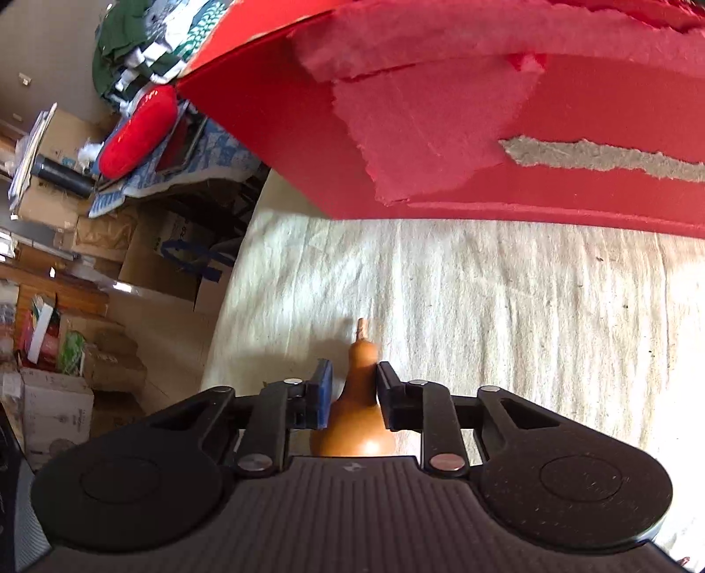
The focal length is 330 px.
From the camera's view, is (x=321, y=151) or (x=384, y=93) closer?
(x=384, y=93)

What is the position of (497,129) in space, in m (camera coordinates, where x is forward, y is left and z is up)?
(0.092, -0.047, 0.052)

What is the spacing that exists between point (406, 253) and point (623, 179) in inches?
4.66

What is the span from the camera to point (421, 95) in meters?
0.085

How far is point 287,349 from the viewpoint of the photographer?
0.197m

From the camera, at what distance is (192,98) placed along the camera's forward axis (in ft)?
0.324

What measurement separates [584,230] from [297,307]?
171 millimetres

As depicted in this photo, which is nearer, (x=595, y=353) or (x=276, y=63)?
(x=276, y=63)

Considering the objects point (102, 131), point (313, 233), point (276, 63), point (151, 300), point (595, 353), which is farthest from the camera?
point (151, 300)

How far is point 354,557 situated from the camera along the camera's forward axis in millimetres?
34

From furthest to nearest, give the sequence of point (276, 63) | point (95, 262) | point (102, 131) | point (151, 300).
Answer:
point (151, 300)
point (95, 262)
point (102, 131)
point (276, 63)

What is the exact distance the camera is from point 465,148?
0.350 feet

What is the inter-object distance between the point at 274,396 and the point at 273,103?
96 millimetres

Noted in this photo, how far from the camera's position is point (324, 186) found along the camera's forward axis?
16.1 cm

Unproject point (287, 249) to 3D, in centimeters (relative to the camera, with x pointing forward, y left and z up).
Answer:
(21.8, 4.6, 2.5)

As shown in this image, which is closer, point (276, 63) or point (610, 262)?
point (276, 63)

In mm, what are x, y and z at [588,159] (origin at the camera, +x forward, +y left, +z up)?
(89, -83, 45)

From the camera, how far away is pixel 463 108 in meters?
0.086

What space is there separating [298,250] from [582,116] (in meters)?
0.178

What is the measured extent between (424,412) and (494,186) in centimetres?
9.9

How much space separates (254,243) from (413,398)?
17.8 centimetres

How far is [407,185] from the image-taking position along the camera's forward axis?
0.475ft

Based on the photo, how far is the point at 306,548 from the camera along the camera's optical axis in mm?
36
